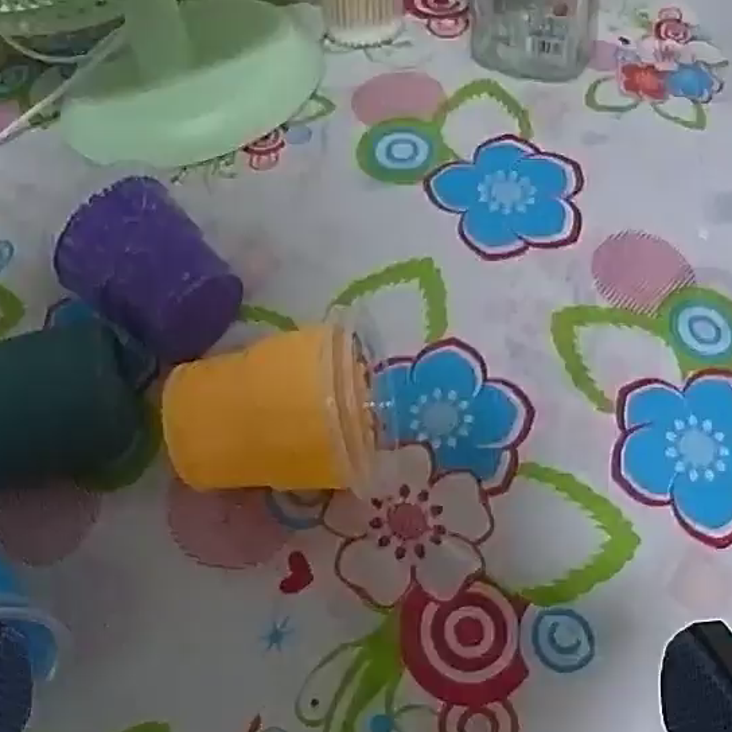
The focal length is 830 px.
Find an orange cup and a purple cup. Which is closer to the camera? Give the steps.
Orange cup: at (280, 412), depth ~ 30.5 cm
Purple cup: at (131, 249), depth ~ 36.2 cm
Comparison: 30.5 < 36.2
Closer to the camera: orange cup
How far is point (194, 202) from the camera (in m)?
0.458
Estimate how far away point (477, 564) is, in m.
0.325
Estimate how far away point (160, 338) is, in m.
0.362
